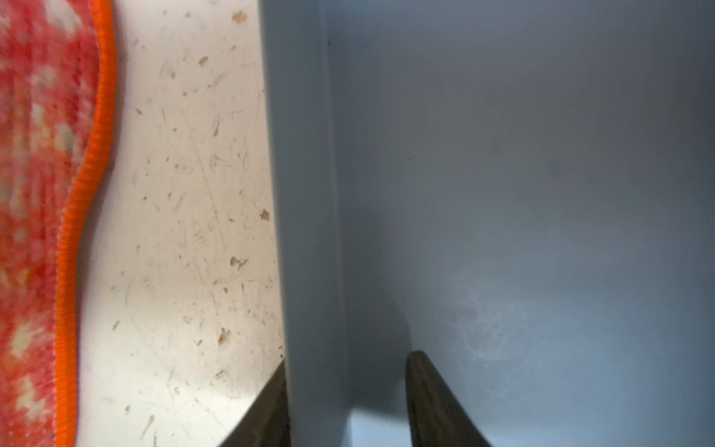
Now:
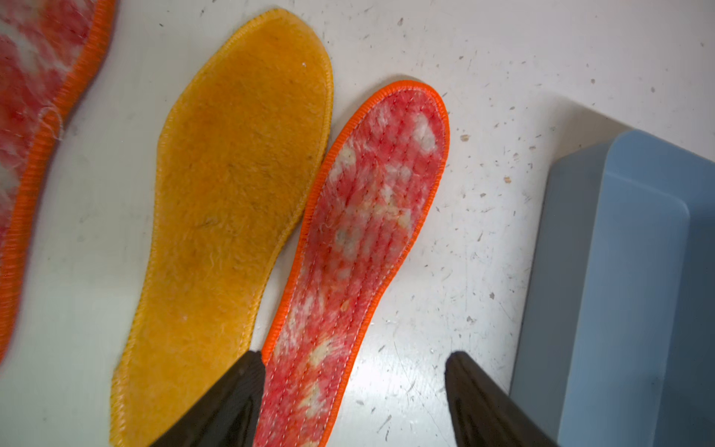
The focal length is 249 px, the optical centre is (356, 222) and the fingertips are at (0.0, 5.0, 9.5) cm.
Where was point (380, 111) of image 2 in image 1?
out of view
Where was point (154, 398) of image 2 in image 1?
out of view
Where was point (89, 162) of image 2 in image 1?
out of view
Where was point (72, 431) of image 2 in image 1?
out of view
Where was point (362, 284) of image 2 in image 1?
[43, 244]
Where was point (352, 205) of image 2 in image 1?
[3, 147]
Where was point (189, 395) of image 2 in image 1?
out of view
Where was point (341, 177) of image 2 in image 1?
out of view
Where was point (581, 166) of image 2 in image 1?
out of view
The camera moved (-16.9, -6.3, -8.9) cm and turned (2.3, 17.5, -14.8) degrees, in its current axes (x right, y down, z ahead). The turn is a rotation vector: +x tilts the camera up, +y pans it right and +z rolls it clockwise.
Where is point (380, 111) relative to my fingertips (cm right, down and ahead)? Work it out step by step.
Match in image 1: out of view, so can't triangulate
Depth by eye ≈ 15.3 cm
Right of the camera ≈ 1.5 cm
Down from the camera ≈ -6.3 cm
From the fingertips = (right, down, depth) − fingertips = (1.5, -6.3, 15.3) − (0.0, 5.0, 9.5) = (1.5, -11.3, 5.8) cm
Would closing now pinch that exact spot? no
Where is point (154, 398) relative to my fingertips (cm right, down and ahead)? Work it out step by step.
Match in image 1: out of view, so can't triangulate
Depth by eye ≈ 12.9 cm
Right of the camera ≈ -10.5 cm
Down from the camera ≈ 8.6 cm
From the fingertips = (right, down, depth) − fingertips = (-10.5, 8.6, 12.9) − (0.0, 5.0, 9.5) = (-10.5, 3.6, 3.4) cm
Would closing now pinch that exact spot? no
